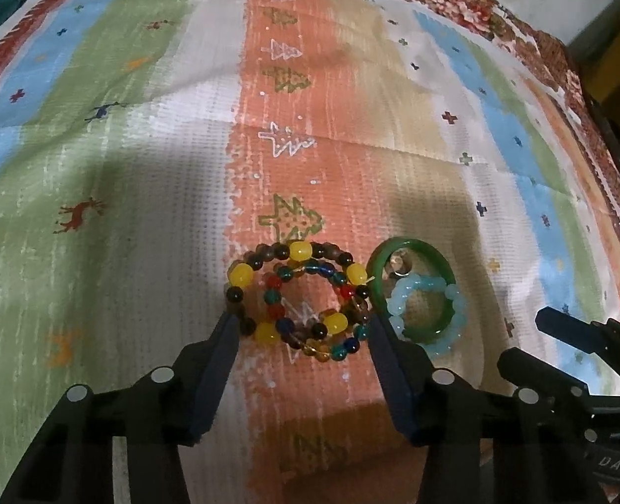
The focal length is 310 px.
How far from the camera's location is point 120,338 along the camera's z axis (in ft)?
0.447

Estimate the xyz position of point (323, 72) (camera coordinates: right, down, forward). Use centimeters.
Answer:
(1.4, -17.4, 26.0)

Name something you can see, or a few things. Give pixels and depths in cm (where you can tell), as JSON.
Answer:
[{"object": "pale blue bead bracelet", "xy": [427, 313]}, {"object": "striped cloth", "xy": [149, 139], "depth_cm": 18.1}, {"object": "green bangle", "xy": [413, 254]}]

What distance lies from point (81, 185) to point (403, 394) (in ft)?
0.691

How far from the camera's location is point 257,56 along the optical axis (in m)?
0.248

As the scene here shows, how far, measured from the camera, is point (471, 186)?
26.8 centimetres

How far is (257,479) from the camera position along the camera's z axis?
0.428 feet

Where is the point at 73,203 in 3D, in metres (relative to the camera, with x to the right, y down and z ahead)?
(-0.152, -0.030, 0.150)

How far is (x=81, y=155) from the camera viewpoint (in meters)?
0.158

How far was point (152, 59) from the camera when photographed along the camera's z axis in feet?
0.685

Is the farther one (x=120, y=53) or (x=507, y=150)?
(x=507, y=150)

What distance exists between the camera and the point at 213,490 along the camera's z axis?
11.9 centimetres

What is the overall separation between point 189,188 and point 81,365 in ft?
0.420

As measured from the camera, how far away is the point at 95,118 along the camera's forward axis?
6.41 inches

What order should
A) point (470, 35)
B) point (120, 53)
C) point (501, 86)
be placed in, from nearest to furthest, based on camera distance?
point (120, 53), point (501, 86), point (470, 35)

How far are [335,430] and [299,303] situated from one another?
8.0 cm

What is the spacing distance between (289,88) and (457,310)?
0.224m

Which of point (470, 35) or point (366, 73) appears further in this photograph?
point (470, 35)
